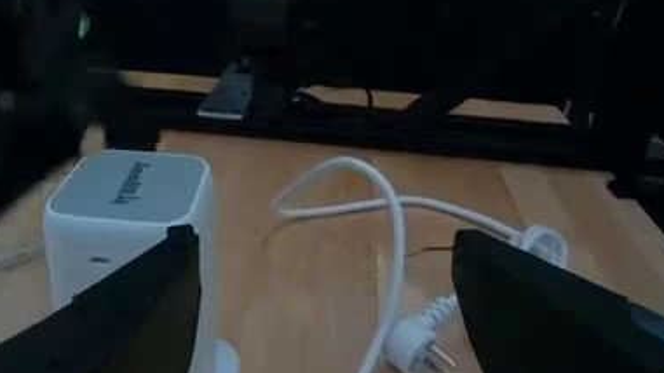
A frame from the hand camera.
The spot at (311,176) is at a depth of 53.9 cm.
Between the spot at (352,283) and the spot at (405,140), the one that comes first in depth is the spot at (352,283).
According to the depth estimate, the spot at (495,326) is 9.4 cm from the camera.
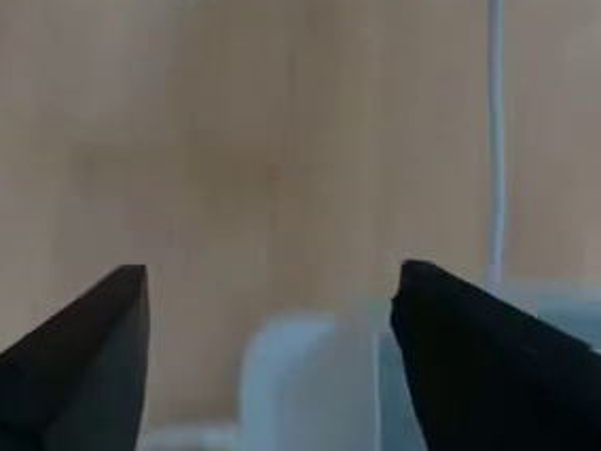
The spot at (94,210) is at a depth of 27.6 cm.
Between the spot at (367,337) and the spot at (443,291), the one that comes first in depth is the spot at (443,291).
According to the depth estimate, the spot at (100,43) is 29.9 cm from the camera.
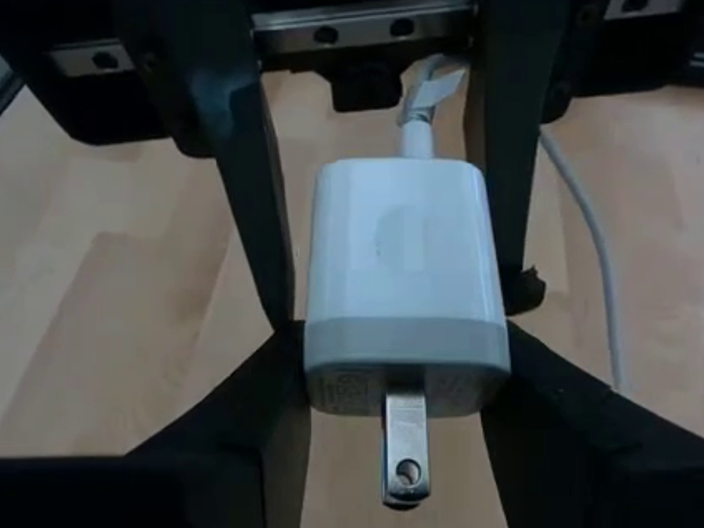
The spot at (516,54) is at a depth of 10.9 cm.
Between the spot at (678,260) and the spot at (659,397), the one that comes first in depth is the spot at (659,397).
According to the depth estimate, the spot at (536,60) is 11.0 cm from the camera.
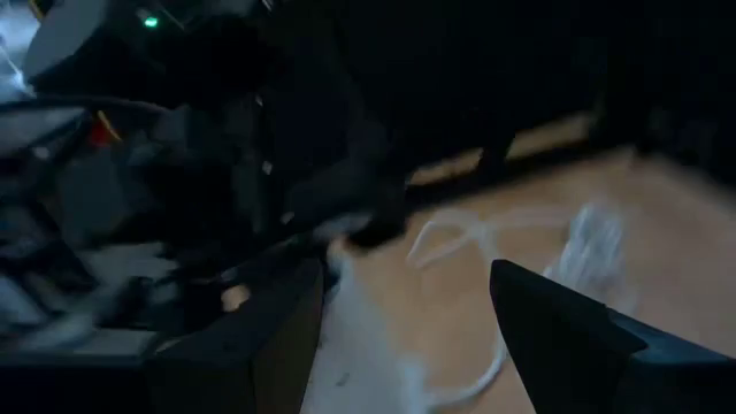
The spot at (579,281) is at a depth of 32.9 cm.
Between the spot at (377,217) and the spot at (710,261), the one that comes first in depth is the spot at (377,217).
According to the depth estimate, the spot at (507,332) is 9.5 cm from the camera.
